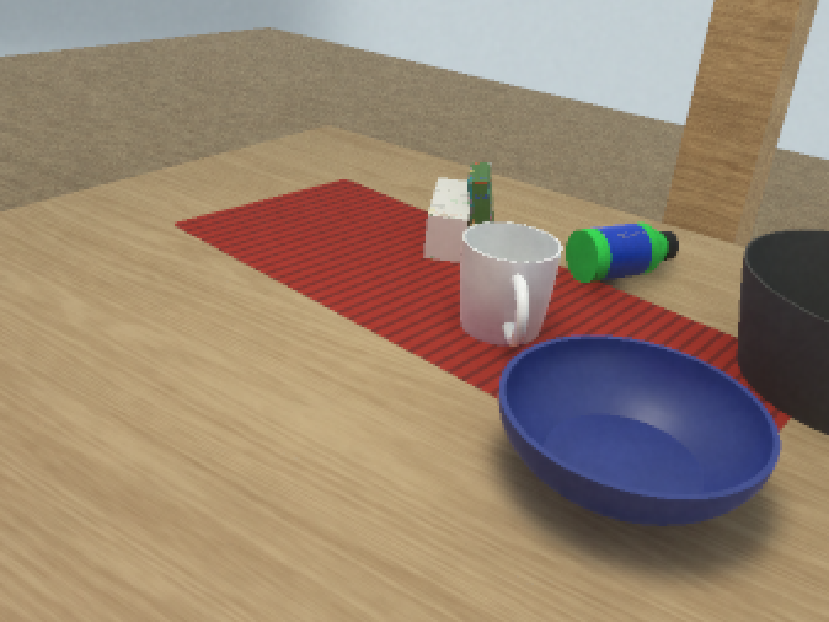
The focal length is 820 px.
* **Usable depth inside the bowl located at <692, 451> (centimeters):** 4.5
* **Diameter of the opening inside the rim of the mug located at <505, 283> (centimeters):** 7.9
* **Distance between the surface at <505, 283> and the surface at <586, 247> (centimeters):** 16.9
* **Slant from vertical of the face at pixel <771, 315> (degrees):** 10
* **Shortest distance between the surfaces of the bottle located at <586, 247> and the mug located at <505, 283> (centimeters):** 8.7
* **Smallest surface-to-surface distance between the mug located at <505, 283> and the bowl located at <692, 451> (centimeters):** 3.1
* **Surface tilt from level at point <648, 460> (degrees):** 0
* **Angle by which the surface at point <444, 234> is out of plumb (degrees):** 0
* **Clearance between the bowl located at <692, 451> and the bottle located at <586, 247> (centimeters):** 18.0
